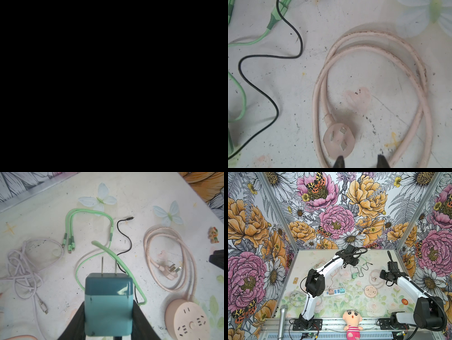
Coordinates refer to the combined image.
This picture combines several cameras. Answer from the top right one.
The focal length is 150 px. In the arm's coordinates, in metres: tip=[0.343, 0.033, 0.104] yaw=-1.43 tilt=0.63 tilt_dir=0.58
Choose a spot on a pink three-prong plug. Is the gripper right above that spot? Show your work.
Pink three-prong plug: pixel (338, 139)
Going straight down, the gripper lands at: (381, 128)
Gap right in the picture ~ -0.044 m
Gap up in the picture ~ -0.009 m
Picture right, in the arm's axes = (cos(yaw), sin(yaw)) = (cos(-1.43), sin(-1.43)) = (0.140, -0.990)
Picture up, in the arm's axes = (-sin(yaw), cos(yaw)) = (0.990, 0.140)
Move = gap right * picture right + gap up * picture up = -0.044 * (0.140, -0.990) + (-0.009) * (0.990, 0.140) = (-0.015, 0.042) m
New position = tip + move = (0.343, 0.033) + (-0.015, 0.042) = (0.328, 0.075) m
Length of the move = sqrt((-0.015)**2 + 0.042**2) = 0.045 m
Lined up (within 0.02 m)? 0.045 >= 0.02, so no
